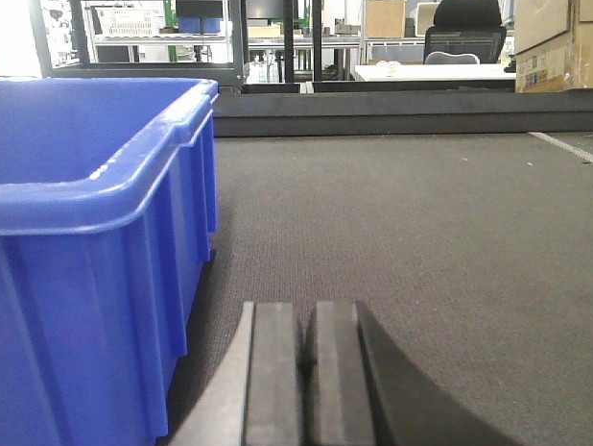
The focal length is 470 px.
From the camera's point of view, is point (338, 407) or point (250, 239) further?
point (250, 239)

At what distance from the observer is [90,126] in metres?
0.477

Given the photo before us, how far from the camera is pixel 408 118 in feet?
3.141

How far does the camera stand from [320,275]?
1.495 feet

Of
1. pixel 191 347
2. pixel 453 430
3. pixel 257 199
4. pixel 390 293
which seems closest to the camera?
pixel 453 430

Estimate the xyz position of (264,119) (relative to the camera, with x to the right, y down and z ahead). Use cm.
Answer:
(-6.4, -20.7, 94.5)

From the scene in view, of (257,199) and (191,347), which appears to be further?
(257,199)

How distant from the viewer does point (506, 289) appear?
42.4cm

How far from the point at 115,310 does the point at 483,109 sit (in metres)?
0.911

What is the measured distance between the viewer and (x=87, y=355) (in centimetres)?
20.7

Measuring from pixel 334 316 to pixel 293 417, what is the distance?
3.0 cm

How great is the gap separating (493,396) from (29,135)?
47.2 centimetres

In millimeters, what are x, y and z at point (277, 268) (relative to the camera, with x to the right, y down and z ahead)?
(-18, 45, 469)

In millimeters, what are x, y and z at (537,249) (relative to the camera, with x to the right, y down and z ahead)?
(248, 27, 492)

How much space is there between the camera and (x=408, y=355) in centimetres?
34.6

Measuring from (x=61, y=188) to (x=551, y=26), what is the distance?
3.406ft

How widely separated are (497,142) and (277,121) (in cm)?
42.0

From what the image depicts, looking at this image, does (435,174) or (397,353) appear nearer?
(397,353)

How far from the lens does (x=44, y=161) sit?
488 mm

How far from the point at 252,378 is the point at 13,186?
133mm

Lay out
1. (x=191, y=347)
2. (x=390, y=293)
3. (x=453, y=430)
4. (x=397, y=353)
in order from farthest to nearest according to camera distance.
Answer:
(x=390, y=293), (x=191, y=347), (x=397, y=353), (x=453, y=430)

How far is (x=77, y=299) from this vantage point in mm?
196

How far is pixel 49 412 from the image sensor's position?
0.215 meters
